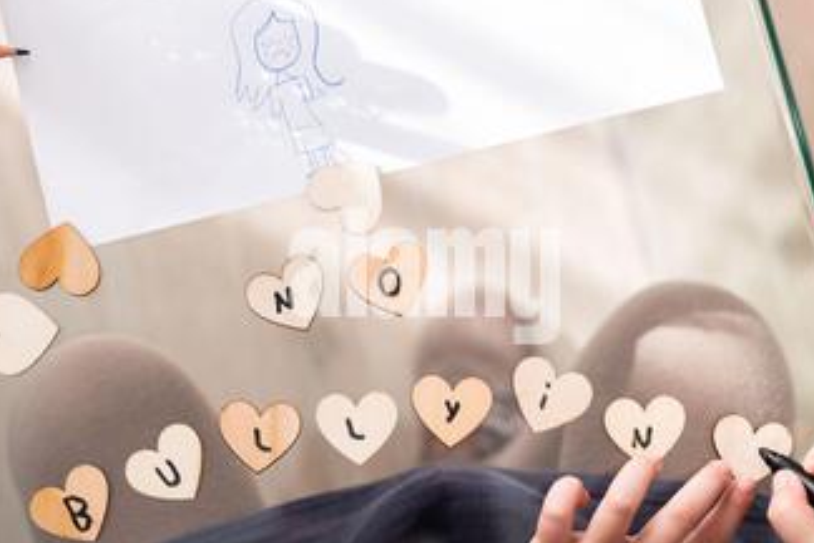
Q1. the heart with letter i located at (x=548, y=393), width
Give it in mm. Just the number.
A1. 34

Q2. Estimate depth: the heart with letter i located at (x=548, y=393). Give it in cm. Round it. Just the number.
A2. 75

